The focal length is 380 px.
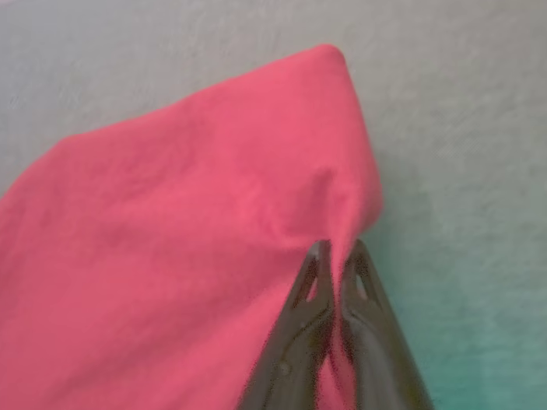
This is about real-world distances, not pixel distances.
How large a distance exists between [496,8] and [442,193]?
0.327 feet

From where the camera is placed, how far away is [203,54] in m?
0.22

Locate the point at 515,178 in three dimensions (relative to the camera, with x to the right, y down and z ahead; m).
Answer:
(0.089, -0.010, 0.131)

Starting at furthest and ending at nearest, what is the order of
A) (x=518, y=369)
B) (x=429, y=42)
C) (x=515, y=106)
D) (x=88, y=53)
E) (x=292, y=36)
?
(x=88, y=53)
(x=292, y=36)
(x=429, y=42)
(x=515, y=106)
(x=518, y=369)

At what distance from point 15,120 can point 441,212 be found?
0.25 meters

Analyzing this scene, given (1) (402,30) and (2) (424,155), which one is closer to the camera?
(2) (424,155)

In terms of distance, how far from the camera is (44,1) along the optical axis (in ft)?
1.09

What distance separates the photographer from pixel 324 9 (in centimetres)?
20.4

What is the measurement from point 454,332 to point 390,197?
0.179 ft

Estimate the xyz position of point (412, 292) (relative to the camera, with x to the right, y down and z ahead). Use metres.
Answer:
(0.048, 0.031, 0.128)

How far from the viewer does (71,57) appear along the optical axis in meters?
0.27

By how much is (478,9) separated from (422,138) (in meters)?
0.08

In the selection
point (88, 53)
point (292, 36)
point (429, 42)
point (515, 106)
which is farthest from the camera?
point (88, 53)

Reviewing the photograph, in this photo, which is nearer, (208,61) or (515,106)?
(515,106)

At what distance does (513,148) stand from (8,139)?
0.897ft

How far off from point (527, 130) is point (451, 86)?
0.120 feet

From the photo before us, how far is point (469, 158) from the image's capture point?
140 millimetres

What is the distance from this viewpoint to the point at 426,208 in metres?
0.14

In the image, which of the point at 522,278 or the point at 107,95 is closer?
the point at 522,278

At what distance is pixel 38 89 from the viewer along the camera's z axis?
0.26 metres

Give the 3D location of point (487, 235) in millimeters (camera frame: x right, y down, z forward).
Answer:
(76, 11, 127)

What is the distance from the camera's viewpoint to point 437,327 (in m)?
0.12

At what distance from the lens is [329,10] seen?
0.662ft
